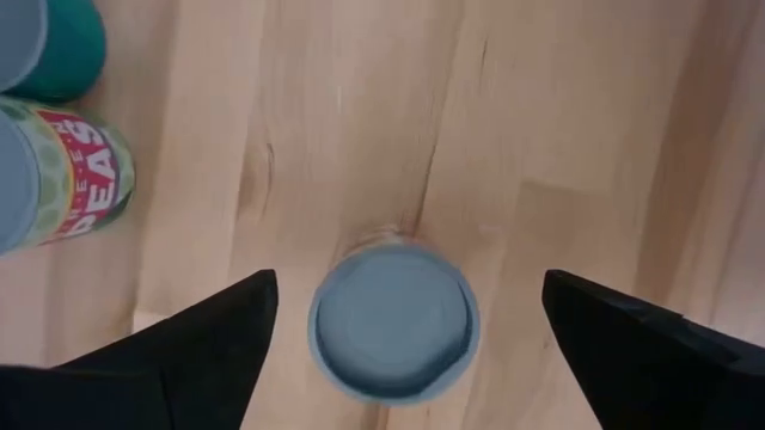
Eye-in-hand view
Give the sideways, vertical and forward/back distances from the fingertips to the low grey-lidded can seen at (395,324).
Answer: left by 0.5 cm / down by 3.3 cm / forward by 2.6 cm
How far away from the viewer does the teal can seen at (51,29) sit?
Answer: 15.6 cm
I'm the arm. In my wrist camera, how far is the teal can seen at (51,29) above or below where I'm pointing?
Answer: up by 7.2 cm
